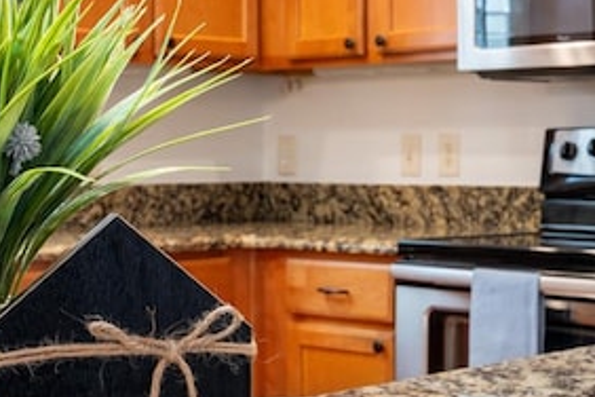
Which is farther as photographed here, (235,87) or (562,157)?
(235,87)

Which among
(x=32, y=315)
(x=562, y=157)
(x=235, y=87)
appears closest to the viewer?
(x=32, y=315)

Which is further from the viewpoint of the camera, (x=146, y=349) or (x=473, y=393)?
(x=473, y=393)

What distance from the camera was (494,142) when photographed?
4.01 m

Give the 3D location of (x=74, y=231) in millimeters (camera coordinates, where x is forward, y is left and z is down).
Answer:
(3937, 634, 93)

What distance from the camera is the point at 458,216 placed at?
409cm

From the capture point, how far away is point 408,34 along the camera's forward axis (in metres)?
3.86

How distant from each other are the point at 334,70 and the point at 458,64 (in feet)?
2.69

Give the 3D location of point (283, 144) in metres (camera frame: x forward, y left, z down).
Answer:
(4.60, 0.05, -0.18)

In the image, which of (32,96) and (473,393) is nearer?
(32,96)

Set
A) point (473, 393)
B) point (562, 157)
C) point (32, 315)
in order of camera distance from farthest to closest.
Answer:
point (562, 157)
point (473, 393)
point (32, 315)

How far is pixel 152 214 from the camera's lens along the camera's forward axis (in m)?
4.33

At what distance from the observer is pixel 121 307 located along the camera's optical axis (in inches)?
29.8

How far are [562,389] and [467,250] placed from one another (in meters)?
1.95

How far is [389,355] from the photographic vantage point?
11.6 ft

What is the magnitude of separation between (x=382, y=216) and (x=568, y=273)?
129cm

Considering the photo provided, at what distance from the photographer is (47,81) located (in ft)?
2.78

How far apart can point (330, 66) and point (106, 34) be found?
328 centimetres

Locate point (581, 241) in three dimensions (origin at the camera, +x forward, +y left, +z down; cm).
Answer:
(344, -72, 11)

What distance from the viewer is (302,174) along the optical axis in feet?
14.9

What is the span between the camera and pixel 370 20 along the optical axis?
12.9 ft

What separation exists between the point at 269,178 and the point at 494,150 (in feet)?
3.02

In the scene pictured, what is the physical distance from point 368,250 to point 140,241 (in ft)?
9.19
